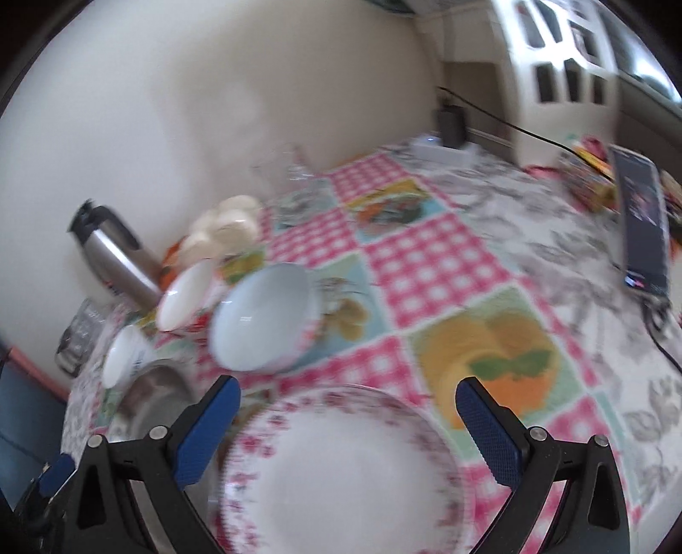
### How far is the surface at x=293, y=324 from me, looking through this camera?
~23 centimeters

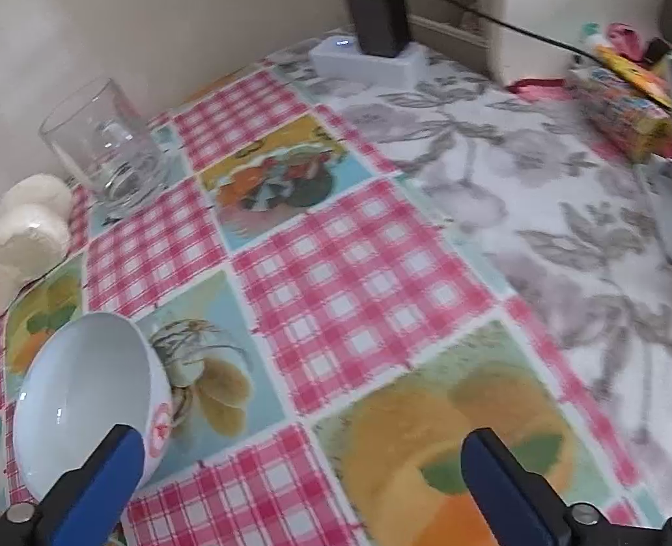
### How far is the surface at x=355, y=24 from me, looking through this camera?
~31 centimeters

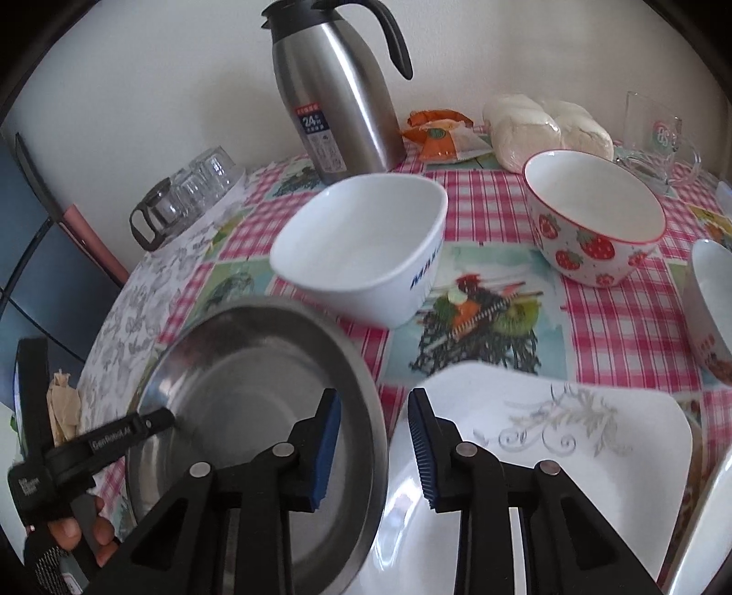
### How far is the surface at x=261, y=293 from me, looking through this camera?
~25 centimeters

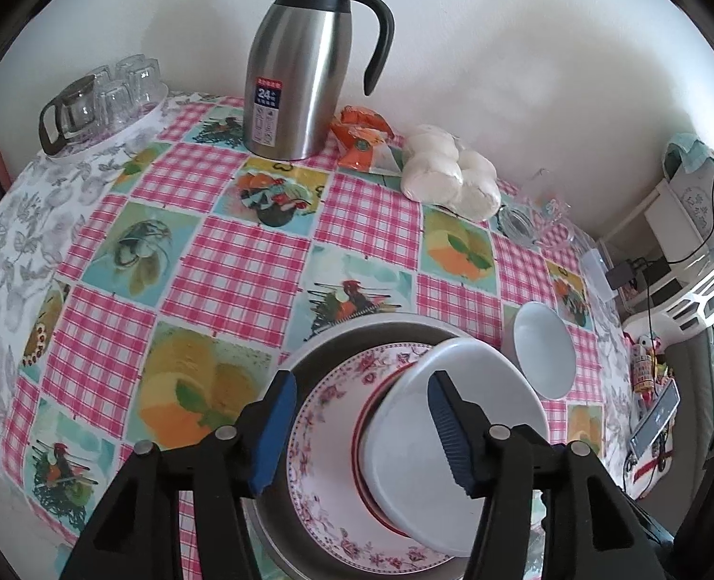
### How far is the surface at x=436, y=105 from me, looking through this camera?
~44 centimeters

